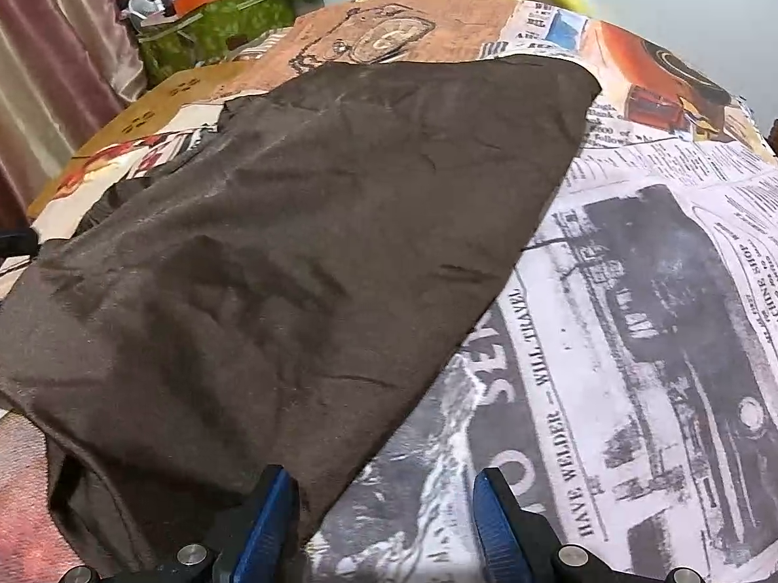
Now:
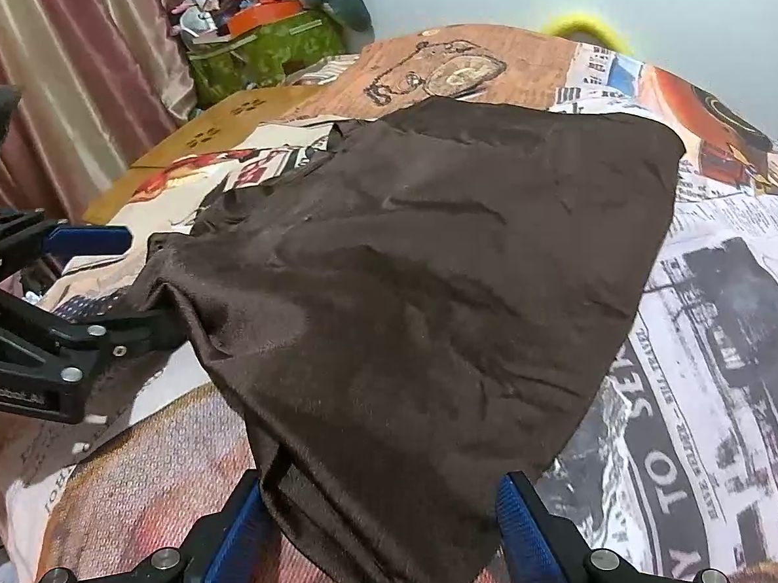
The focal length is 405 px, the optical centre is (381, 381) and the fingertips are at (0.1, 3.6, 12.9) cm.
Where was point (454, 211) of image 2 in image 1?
[300, 185]
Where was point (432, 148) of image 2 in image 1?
[304, 118]
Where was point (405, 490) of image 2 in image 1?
[180, 509]
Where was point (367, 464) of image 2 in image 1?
[143, 483]
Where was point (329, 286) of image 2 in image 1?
[156, 286]
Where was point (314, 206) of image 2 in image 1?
[174, 195]
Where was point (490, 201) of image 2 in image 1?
[343, 168]
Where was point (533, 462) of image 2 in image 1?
[328, 467]
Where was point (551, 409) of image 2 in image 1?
[363, 408]
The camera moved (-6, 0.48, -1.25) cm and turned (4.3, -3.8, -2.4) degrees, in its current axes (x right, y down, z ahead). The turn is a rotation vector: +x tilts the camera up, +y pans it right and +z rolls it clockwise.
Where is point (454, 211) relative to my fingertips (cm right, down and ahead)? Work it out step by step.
Same point in image 1: (300, 185)
Lens distortion: too large to triangulate
Depth by eye ≈ 19.6 cm
Right of the camera ≈ 3.8 cm
Down from the camera ≈ -8.9 cm
From the fingertips = (right, down, depth) - fingertips = (3.8, -8.9, 19.6) - (0.1, 3.6, 12.9) = (3.7, -12.5, 6.7) cm
Between the fingers? no
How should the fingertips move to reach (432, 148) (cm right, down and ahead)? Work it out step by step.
Same point in image 1: (304, 118)
Lens distortion: too large to triangulate
Depth by eye ≈ 23.0 cm
Right of the camera ≈ 3.3 cm
Down from the camera ≈ -15.1 cm
From the fingertips = (right, down, depth) - fingertips = (3.3, -15.1, 23.0) - (0.1, 3.6, 12.9) = (3.2, -18.7, 10.1) cm
Between the fingers? no
